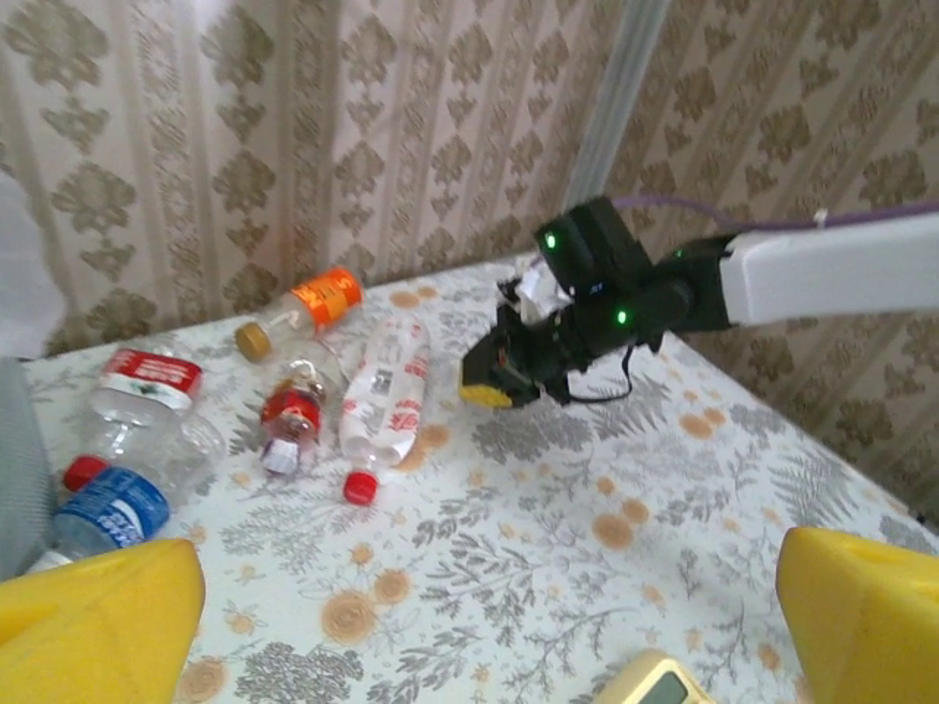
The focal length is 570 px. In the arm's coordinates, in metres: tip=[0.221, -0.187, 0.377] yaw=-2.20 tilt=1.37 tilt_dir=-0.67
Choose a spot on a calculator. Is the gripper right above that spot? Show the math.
Calculator: pixel (660, 682)
Spot straight below the gripper: below the picture
Gap right in the picture ≈ 0.206 m
Gap up in the picture ≈ 0.132 m
Picture right, in the arm's axes = (cos(yaw), sin(yaw)) = (cos(-2.20), sin(-2.20)) = (-0.589, -0.808)
Picture up, in the arm's axes = (-sin(yaw), cos(yaw)) = (0.808, -0.589)
Move = gap right × picture right + gap up × picture up = 0.206 × (-0.589, -0.808) + 0.132 × (0.808, -0.589) = (-0.015, -0.244) m
Target = tip + move = (0.221, -0.187) + (-0.015, -0.244) = (0.206, -0.431) m
Length of the move = √((-0.015)² + (-0.244)²) = 0.244 m
Lined up (within 0.02 m)? 0.244 ≥ 0.02, so no
